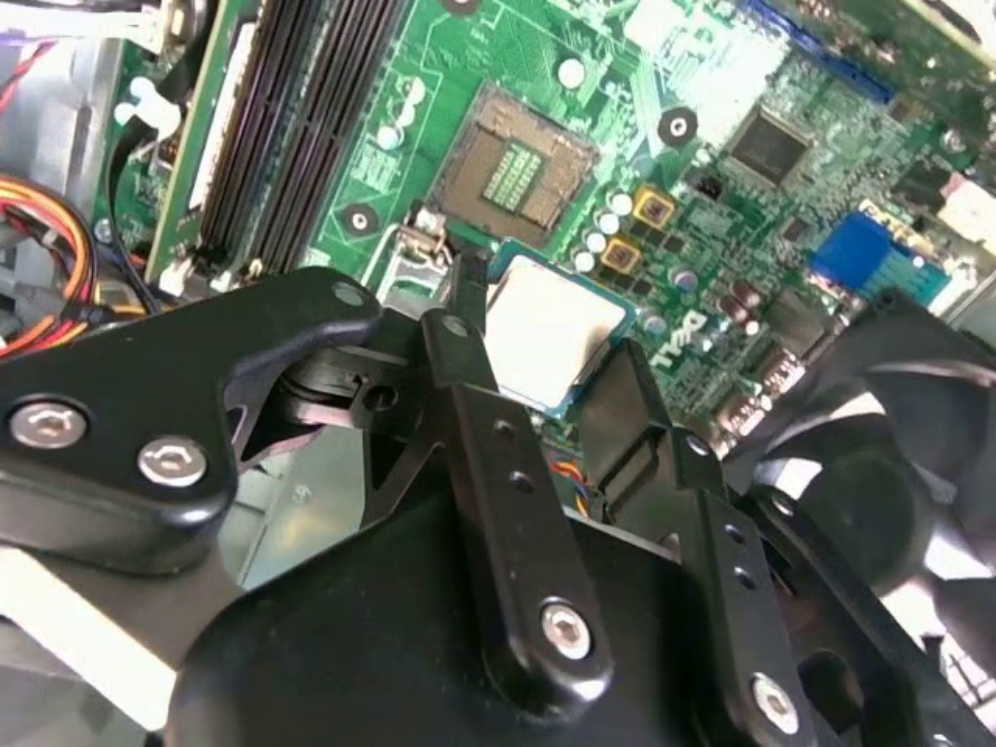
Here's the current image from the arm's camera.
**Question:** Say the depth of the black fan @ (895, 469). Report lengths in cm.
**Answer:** 13.9 cm

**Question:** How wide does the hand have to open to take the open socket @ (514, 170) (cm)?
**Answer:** 4.0 cm

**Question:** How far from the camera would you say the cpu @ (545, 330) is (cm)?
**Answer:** 14.8 cm

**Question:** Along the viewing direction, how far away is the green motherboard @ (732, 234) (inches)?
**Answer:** 8.2 in

